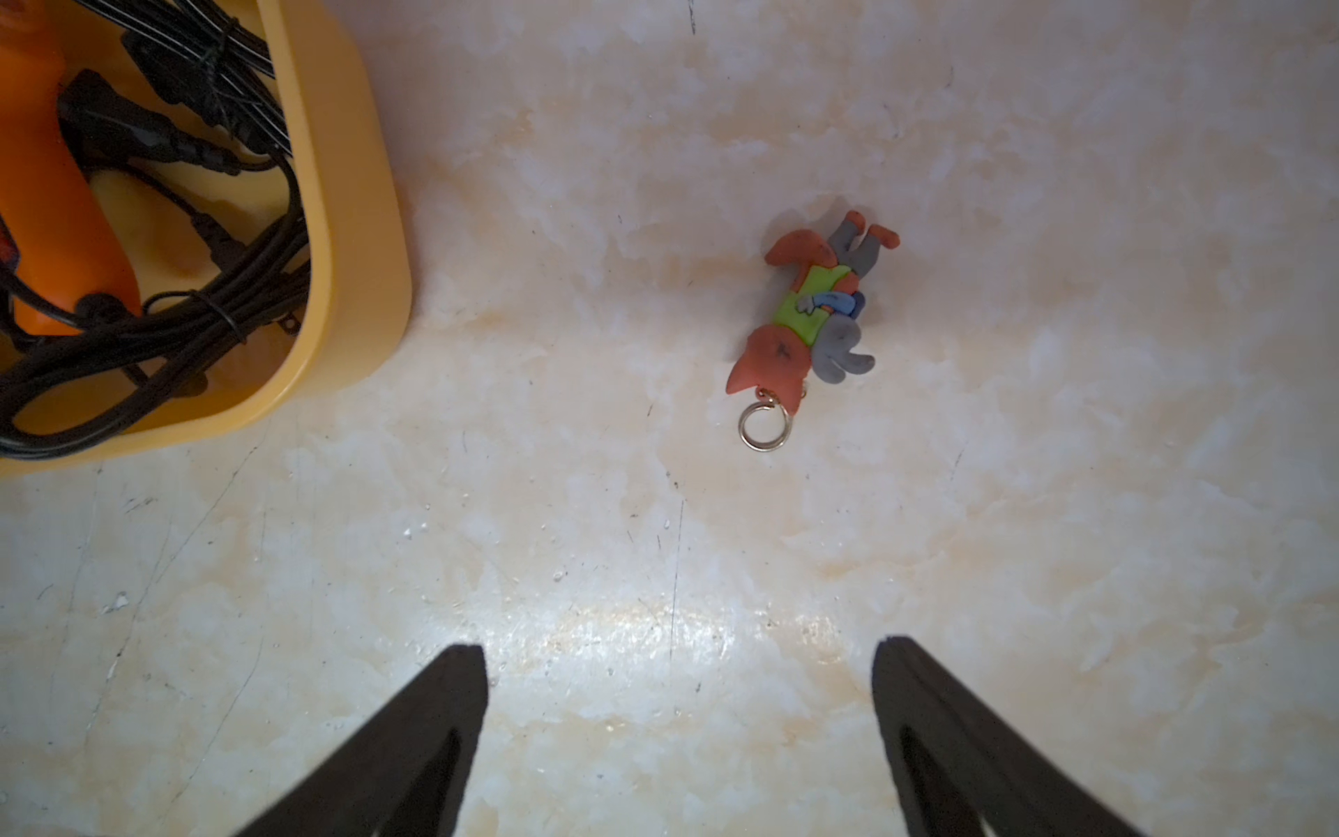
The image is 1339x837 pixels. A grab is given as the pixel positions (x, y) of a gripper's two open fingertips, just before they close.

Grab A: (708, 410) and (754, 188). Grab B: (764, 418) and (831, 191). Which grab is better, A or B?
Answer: B

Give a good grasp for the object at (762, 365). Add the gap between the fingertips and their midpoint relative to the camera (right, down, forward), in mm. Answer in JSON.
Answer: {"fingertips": [[759, 414], [854, 197]], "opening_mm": 90, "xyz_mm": [56, -41, 195]}

